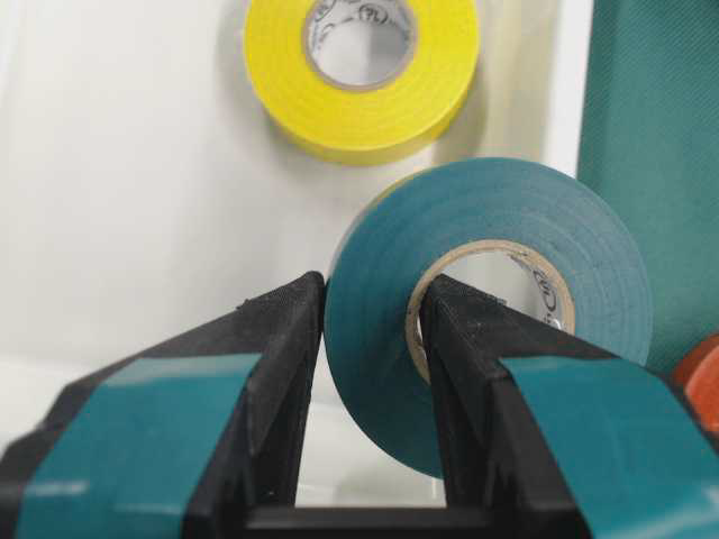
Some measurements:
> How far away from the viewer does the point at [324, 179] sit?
~0.239 m
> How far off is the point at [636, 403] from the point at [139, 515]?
~0.054 m
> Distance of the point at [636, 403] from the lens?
~0.079 m
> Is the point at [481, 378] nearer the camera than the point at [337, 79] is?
Yes
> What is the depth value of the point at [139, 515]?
~0.066 m
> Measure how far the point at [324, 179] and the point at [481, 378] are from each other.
~0.156 m
